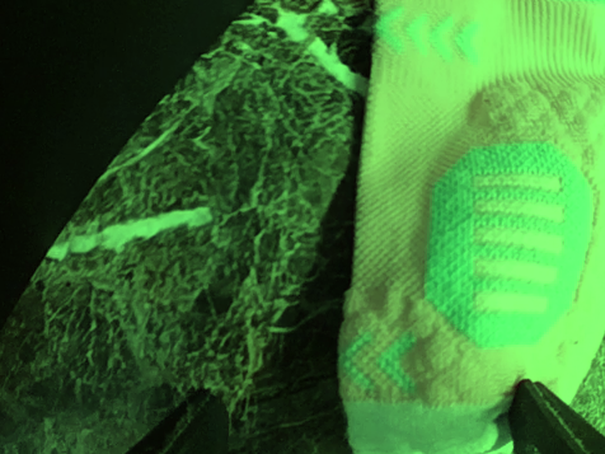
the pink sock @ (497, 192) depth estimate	9.8 cm.
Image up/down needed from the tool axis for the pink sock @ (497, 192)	Up.
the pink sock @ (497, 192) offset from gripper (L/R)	2.9 cm right.
